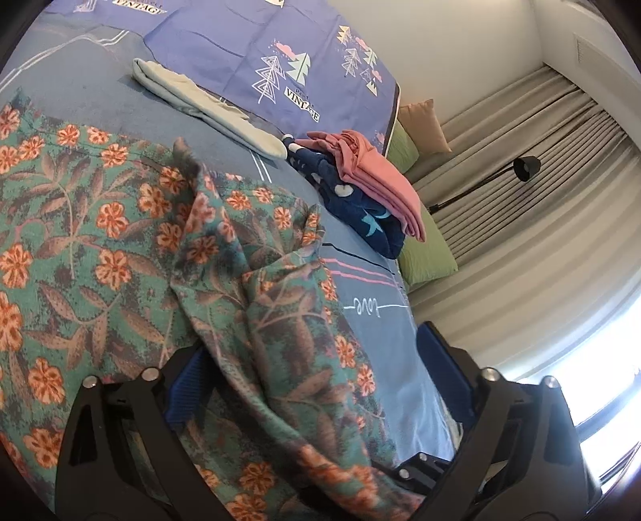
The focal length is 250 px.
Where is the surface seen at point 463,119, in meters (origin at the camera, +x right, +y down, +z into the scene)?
(1.000, -0.950, 1.338)

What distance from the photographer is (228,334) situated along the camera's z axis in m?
0.11

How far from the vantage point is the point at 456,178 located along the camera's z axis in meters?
1.33

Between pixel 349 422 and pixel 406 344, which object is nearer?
pixel 349 422

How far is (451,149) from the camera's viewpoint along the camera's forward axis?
136.8 centimetres

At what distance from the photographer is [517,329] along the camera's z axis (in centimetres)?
95.5

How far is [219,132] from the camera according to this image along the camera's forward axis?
227 millimetres

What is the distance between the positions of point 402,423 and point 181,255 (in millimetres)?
255

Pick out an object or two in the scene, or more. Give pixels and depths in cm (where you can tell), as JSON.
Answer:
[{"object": "pink garment", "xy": [376, 176], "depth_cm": 34.1}, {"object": "black lamp", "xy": [525, 168], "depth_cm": 87.3}, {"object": "tan pillow", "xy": [424, 124], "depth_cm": 117.7}, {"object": "purple tree-print sheet", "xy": [248, 43]}, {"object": "blue bedspread", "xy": [372, 336], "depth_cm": 25.5}]

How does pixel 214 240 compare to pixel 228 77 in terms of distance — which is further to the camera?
pixel 228 77

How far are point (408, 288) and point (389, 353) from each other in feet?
3.06

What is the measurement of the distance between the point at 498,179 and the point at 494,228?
0.31 metres

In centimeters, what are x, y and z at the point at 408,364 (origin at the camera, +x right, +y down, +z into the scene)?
(11.6, 14.7, 29.2)

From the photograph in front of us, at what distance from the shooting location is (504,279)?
1059 mm

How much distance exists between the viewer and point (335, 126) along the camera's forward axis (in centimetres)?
81.5

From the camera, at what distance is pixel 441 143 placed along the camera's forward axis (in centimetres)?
127.8

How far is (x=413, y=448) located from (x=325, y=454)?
0.654ft

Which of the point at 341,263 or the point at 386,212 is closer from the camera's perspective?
the point at 341,263
